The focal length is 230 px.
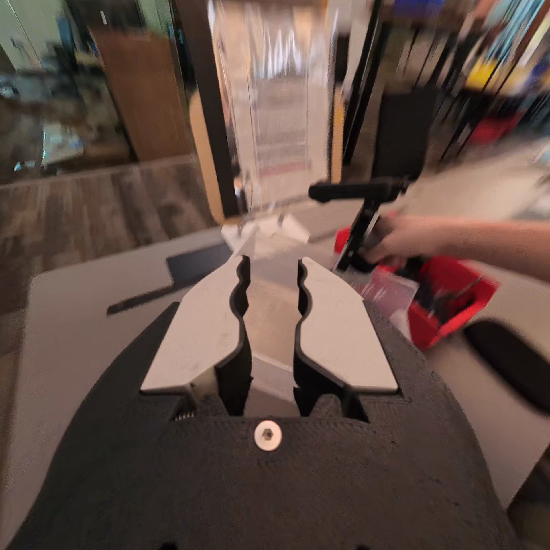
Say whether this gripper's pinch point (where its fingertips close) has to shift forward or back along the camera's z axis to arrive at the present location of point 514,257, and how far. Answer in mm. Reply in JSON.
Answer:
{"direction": "forward", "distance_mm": 124}

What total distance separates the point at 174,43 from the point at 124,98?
0.627 metres

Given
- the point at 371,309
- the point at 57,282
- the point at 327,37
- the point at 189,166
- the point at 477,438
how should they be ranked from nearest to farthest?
the point at 371,309, the point at 477,438, the point at 327,37, the point at 57,282, the point at 189,166

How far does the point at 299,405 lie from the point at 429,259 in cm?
46.2

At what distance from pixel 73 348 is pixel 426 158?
3.999 m

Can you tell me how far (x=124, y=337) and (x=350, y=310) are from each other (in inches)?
19.09

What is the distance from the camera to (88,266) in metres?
0.547

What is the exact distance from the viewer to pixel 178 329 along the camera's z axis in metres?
0.081

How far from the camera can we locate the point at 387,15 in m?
1.785

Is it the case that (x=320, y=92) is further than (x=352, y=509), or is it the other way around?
(x=320, y=92)

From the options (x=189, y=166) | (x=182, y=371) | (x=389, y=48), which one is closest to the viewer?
(x=182, y=371)

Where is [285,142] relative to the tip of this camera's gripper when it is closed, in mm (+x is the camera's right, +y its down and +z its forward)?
(21, -265, 333)

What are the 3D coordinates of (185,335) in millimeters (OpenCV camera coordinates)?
(-30, 20, 78)

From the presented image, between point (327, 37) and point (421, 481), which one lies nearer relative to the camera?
point (421, 481)

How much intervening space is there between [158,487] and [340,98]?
2.096 ft

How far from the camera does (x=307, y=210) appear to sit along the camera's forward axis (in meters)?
0.786

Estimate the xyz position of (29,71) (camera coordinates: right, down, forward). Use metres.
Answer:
(-4.893, -4.060, 4.596)

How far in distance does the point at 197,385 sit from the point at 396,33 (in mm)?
4929

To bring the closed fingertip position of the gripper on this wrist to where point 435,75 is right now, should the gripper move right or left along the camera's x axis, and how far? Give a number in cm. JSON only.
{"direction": "right", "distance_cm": 179.8}

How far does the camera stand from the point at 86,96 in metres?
3.909

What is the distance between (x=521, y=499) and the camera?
0.362 m

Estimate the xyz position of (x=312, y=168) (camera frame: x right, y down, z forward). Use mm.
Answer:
(87, -247, 533)

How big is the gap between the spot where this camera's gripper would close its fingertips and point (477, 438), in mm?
494

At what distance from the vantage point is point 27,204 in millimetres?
1858

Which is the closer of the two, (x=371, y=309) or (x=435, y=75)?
(x=371, y=309)

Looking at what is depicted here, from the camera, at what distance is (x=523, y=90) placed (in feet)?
10.010

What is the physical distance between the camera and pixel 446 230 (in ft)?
0.919
